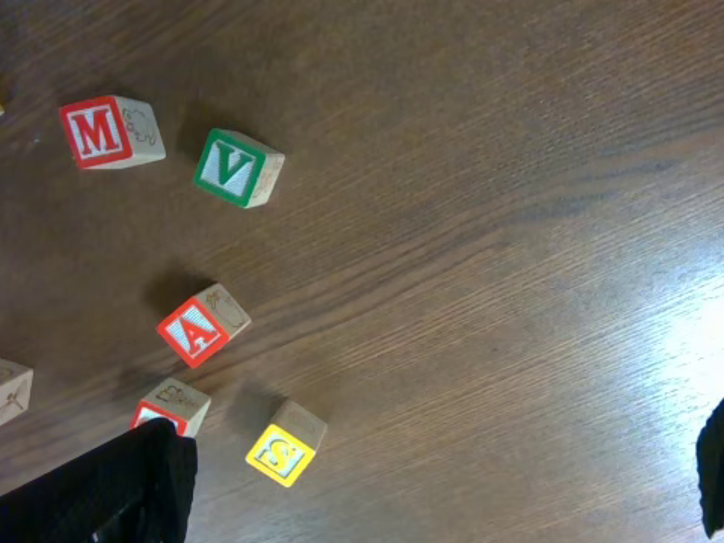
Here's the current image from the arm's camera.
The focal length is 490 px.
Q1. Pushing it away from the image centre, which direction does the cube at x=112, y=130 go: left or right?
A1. Left

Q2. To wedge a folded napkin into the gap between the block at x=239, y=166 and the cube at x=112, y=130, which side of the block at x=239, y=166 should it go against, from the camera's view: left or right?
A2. Left

